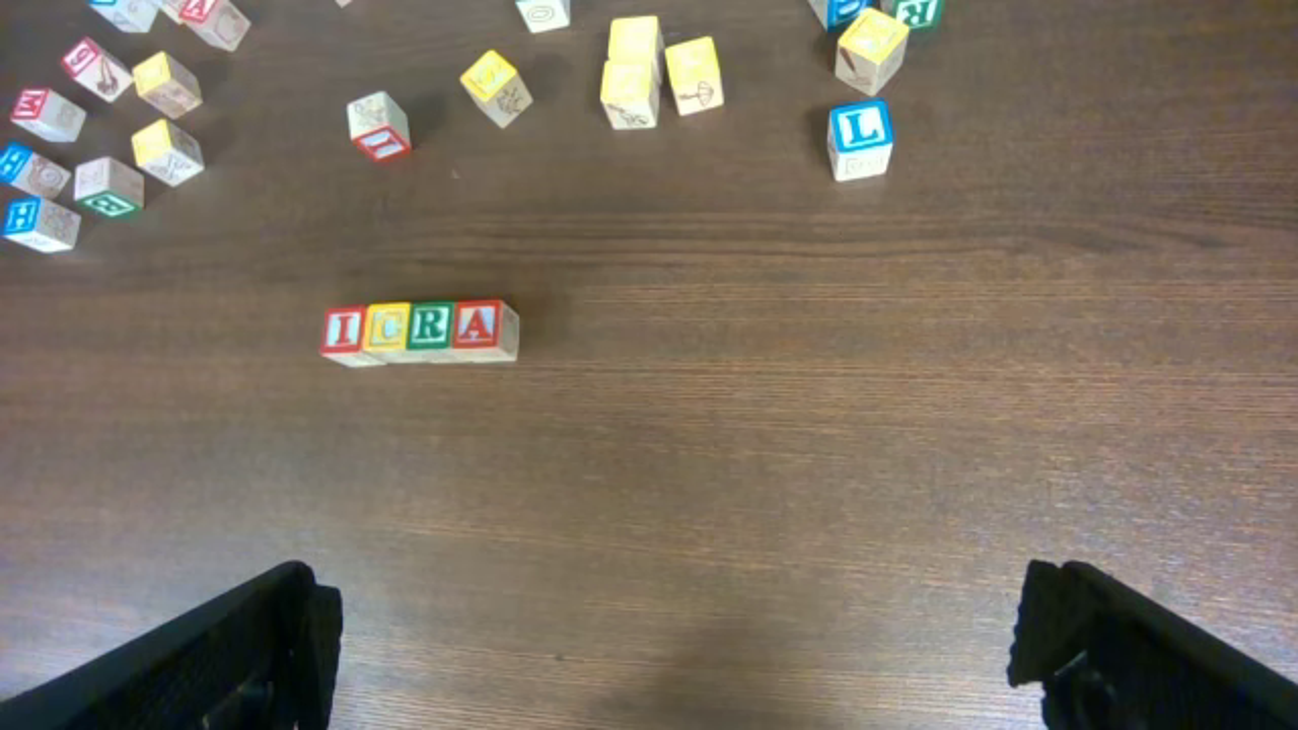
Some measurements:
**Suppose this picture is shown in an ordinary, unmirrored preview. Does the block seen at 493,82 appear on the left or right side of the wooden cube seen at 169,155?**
Right

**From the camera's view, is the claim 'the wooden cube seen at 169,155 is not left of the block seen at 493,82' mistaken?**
Yes

